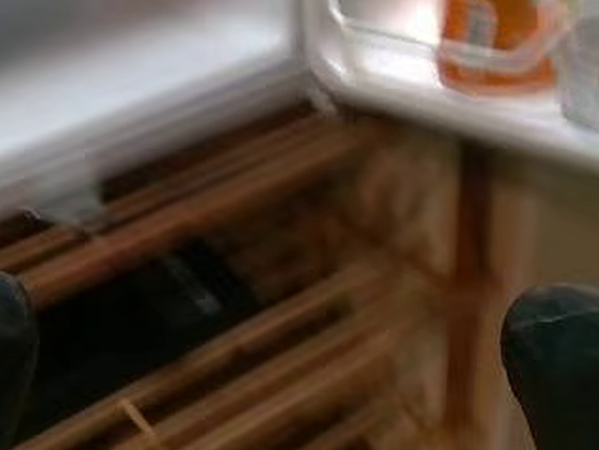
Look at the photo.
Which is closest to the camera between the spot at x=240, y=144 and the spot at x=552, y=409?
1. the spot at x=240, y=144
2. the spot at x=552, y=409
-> 2.
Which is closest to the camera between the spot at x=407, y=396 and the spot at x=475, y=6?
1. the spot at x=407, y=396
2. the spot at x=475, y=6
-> 2.
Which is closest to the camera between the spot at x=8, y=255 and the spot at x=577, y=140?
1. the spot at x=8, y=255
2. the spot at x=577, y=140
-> 2.
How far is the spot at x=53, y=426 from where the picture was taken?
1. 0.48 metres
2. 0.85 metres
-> 1.
